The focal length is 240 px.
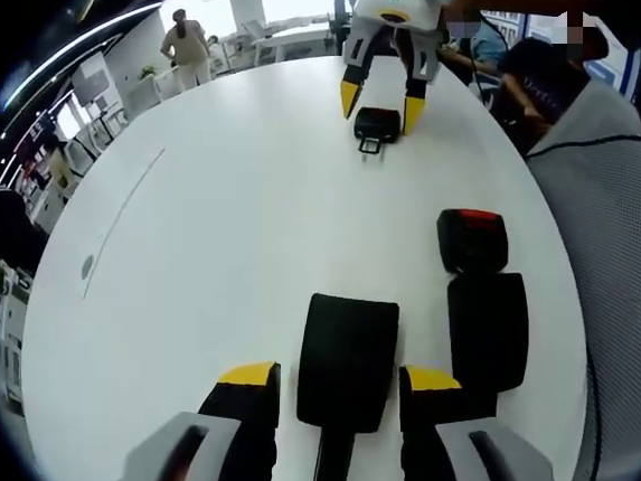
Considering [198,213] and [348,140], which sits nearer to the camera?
[198,213]

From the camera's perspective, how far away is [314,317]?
0.412 ft

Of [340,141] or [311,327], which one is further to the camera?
[340,141]

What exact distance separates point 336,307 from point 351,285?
4.0cm

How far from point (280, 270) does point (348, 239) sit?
58mm

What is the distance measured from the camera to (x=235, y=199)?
0.230 m

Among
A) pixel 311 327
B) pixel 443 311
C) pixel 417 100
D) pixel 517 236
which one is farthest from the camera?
pixel 417 100

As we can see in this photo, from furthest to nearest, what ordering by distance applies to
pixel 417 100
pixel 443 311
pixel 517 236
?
pixel 417 100 → pixel 517 236 → pixel 443 311

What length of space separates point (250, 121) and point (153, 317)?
0.304 metres

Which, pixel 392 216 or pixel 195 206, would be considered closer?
pixel 392 216

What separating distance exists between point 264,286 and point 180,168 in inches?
9.62

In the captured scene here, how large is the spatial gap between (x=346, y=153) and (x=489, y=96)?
108.9 centimetres

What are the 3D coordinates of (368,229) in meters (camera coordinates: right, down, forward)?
(0.039, -0.009, 0.188)

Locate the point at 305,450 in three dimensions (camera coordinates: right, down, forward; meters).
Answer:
(-0.012, 0.131, 0.106)

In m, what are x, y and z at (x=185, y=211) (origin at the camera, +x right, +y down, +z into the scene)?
(-0.152, -0.033, 0.235)

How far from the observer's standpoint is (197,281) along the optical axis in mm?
184

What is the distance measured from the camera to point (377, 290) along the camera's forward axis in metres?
0.160

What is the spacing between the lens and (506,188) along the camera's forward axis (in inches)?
7.74

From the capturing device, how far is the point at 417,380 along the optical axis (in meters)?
0.079

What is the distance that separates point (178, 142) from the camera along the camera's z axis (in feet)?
1.135

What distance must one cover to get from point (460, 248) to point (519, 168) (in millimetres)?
198

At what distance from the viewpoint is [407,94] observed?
0.711 feet

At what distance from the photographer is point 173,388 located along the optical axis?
0.134 metres
